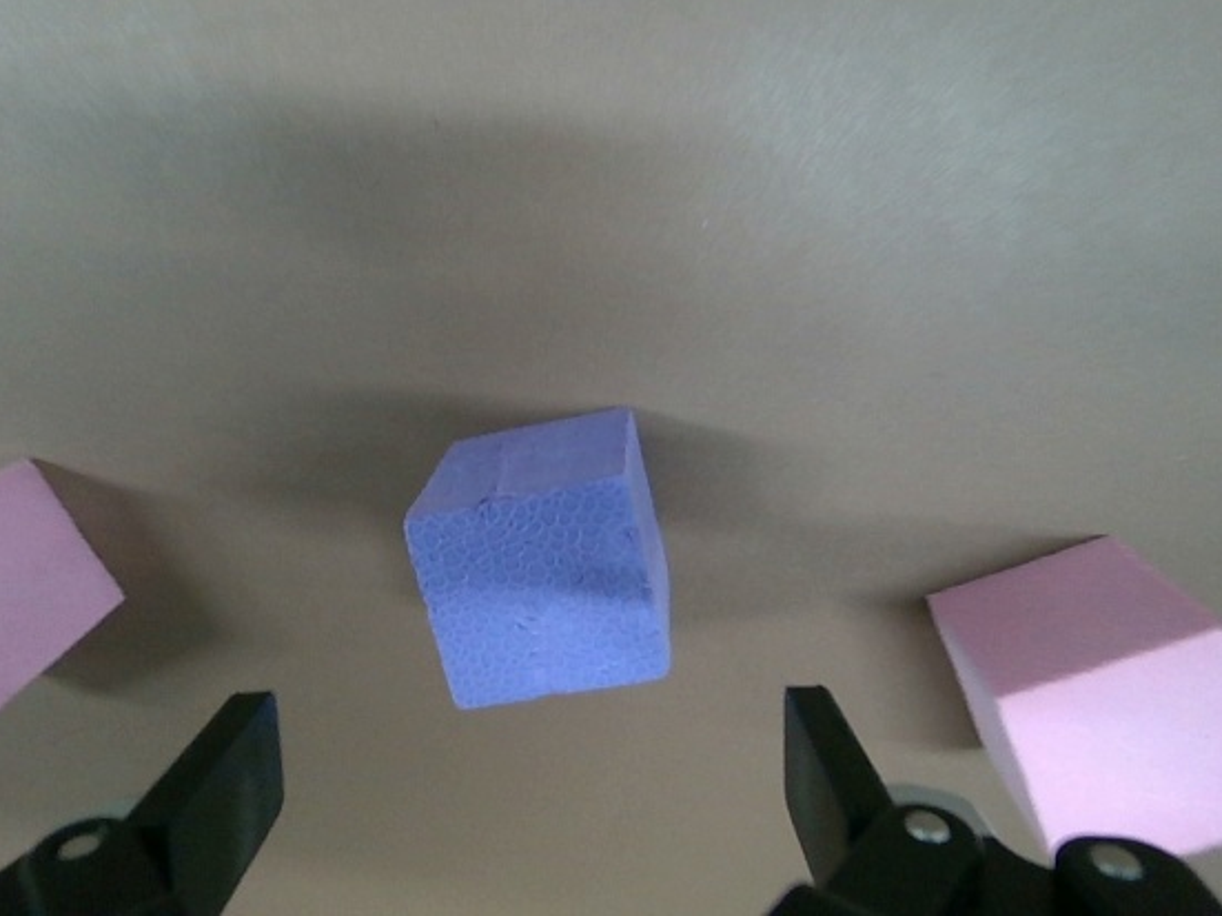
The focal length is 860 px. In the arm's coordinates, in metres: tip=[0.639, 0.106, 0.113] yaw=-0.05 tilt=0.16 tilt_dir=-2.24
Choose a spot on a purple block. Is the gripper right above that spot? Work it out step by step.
Purple block: at (533, 533)
Going straight down, the gripper lands at: (566, 567)
Offset right in the image ≈ -0.008 m
Offset up in the image ≈ 0.009 m
Image right, in the arm's axes = (cos(yaw), sin(yaw)) = (cos(-0.05), sin(-0.05)) = (0.999, -0.050)
Image up, in the arm's axes = (-sin(yaw), cos(yaw)) = (0.050, 0.999)
Move = offset right · image right + offset up · image up = -0.008 · (0.999, -0.050) + 0.009 · (0.050, 0.999) = (-0.008, 0.009) m
New position = tip + move = (0.639, 0.106) + (-0.008, 0.009) = (0.631, 0.115) m
Distance to move = √((-0.008)² + 0.009²) = 0.012 m
Lined up (within 0.02 m)? 0.012 < 0.02, so yes
